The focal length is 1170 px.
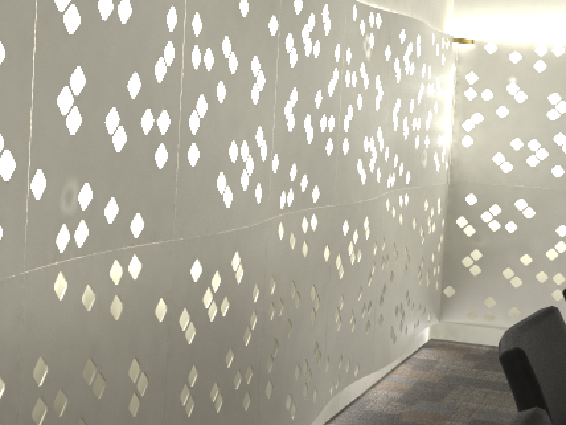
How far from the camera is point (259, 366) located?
3.13 metres

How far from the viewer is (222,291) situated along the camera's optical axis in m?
2.80

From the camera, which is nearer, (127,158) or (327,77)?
(127,158)

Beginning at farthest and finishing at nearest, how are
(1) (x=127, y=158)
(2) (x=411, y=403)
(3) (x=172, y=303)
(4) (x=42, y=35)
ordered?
(2) (x=411, y=403)
(3) (x=172, y=303)
(1) (x=127, y=158)
(4) (x=42, y=35)

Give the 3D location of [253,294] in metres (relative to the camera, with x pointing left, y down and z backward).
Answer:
(0.08, 0.22, -3.21)

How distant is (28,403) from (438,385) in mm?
2800

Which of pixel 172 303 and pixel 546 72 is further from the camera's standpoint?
pixel 546 72

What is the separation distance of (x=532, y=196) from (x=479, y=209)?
0.80 ft

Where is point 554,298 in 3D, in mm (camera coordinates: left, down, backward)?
(-1206, 380, -5220)

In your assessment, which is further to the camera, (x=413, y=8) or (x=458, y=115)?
(x=458, y=115)

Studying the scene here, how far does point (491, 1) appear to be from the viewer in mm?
5353

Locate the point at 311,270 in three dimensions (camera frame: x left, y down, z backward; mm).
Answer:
(-85, 173, -3515)

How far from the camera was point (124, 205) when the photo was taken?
234 cm

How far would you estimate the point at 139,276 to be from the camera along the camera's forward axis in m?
2.42

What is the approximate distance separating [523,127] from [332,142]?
1861mm

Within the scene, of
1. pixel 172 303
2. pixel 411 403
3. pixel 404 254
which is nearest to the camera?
pixel 172 303

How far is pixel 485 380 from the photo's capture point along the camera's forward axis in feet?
15.6

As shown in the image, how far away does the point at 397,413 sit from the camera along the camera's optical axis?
415 centimetres

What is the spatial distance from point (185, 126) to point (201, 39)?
207 mm

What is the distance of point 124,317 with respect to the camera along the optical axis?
237cm

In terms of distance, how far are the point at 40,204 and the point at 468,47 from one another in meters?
3.57

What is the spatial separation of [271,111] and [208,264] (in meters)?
0.54

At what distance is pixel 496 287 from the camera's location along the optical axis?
530cm
